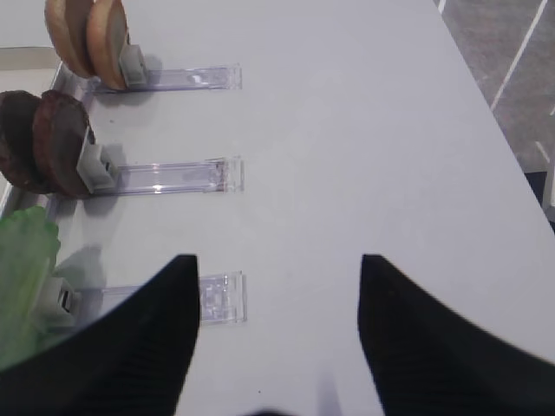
What is the direct line distance between the spot at pixel column 136, row 240 and the meat patties at column 47, row 141? Reply in plain English.
Answer: It's about 4.2 in.
Measure the spot at pixel column 19, row 65 to the spot at pixel column 200, row 48, straight line. Reply in plain English.
Answer: Just about 8.4 in.
the spot at pixel column 253, row 284 vs the spot at pixel column 103, row 42, which is further away
Reply in plain English.
Answer: The spot at pixel column 103, row 42 is the more distant one.
Compute the depth of the meat patties at column 47, row 141 in camera coordinates. Reply in plain English.
Answer: It's roughly 12.7 in from the lens.
From where this photo was taken, how far away is the spot at pixel column 200, row 48? Reply in plain English.
Answer: About 21.0 in.
Quick one: depth of the spot at pixel column 136, row 240? Reply in plain English.
Answer: Around 14.6 in.
How far is the spot at pixel column 221, row 107 from me, looking through this camera? Reply in plain English.
Answer: The depth is 18.5 in.
